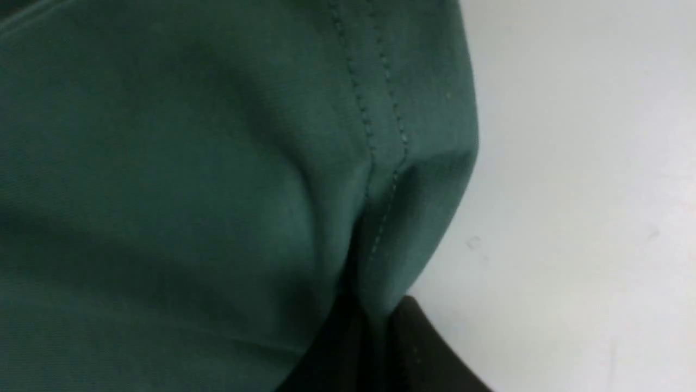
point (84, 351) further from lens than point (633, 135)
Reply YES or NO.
YES

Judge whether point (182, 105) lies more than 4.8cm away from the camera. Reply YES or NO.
YES

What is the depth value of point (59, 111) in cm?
Approximately 11.5cm

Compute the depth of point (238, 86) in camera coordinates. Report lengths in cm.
Approximately 11.2cm

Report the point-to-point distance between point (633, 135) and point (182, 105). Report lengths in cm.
Approximately 10.1cm

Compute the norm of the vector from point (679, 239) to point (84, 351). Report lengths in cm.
Approximately 14.8cm

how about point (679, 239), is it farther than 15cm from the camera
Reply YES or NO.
NO

